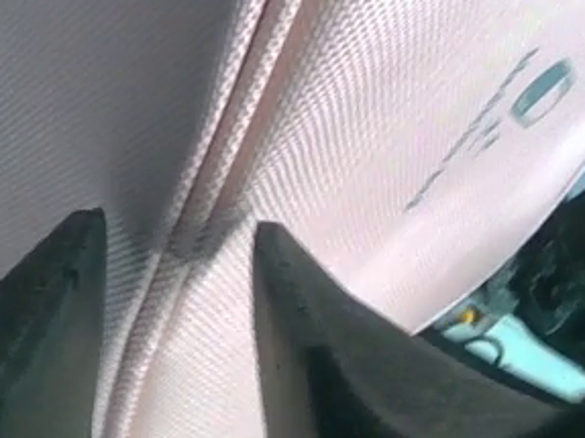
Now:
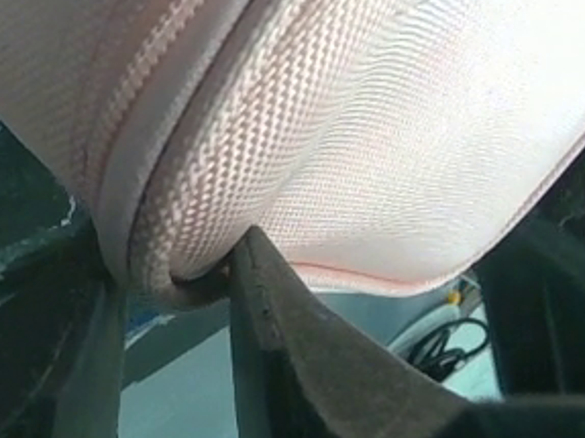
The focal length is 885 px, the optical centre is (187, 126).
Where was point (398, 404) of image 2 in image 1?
on the gripper
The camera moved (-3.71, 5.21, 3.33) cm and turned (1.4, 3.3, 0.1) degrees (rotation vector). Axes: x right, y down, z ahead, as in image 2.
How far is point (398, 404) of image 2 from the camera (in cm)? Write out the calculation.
Match in image 1: it moves with the camera, so can't triangulate
Depth ≈ 7.1 cm
